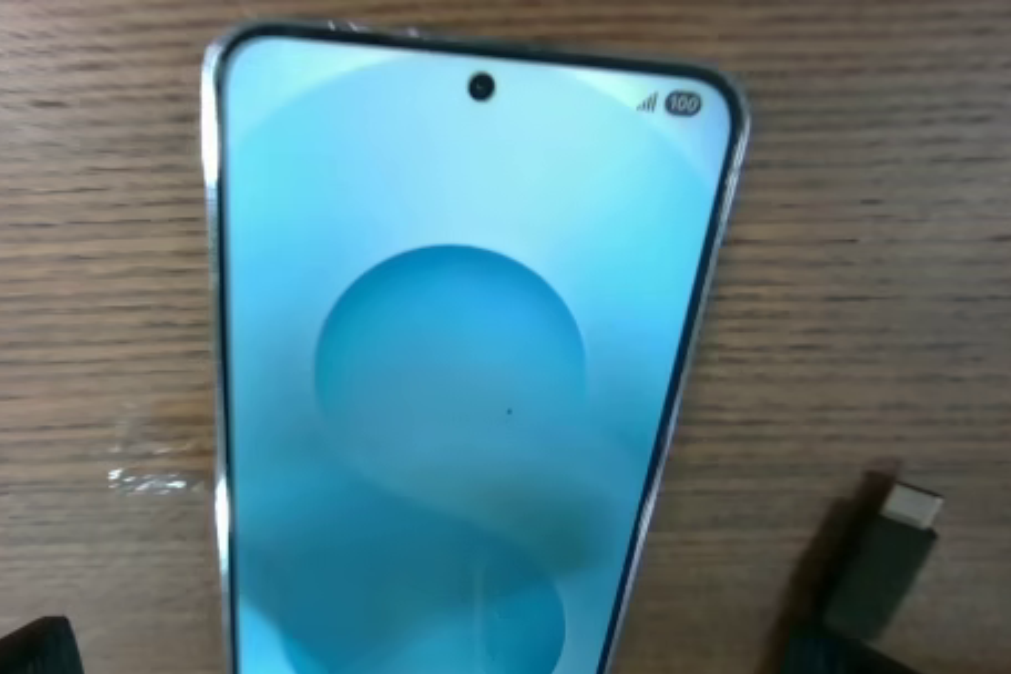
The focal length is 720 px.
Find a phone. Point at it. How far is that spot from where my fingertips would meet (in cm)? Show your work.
Where the fingertips would meet: pixel (428, 656), depth ≈ 9.5 cm
Phone: pixel (471, 189), depth ≈ 9.9 cm
Ahead = object depth - fingertip depth = 9.9 - 9.5 = 0.4 cm
Right of the fingertips ≈ 0.6 cm
Down from the fingertips ≈ -6.3 cm
Distance = √(ahead² + right² + down²) = √(0.4² + 0.6² + (-6.3)²) = 6.3 cm
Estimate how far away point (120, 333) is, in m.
0.115
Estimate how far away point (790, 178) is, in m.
0.107
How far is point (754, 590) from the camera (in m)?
0.138
